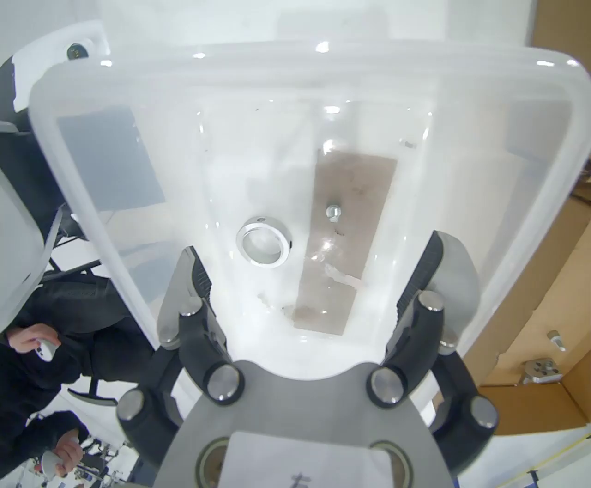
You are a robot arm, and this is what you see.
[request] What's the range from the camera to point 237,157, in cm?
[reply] 17.3cm or so.
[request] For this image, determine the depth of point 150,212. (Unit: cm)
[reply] About 20.6cm from the camera.
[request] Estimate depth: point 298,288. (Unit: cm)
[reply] Point 298,288 sits about 24.0cm away.
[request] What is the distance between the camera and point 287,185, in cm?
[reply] 18.2cm or so.
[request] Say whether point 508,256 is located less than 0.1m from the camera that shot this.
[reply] no
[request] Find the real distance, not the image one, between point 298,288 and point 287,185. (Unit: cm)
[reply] Just about 11.5cm.
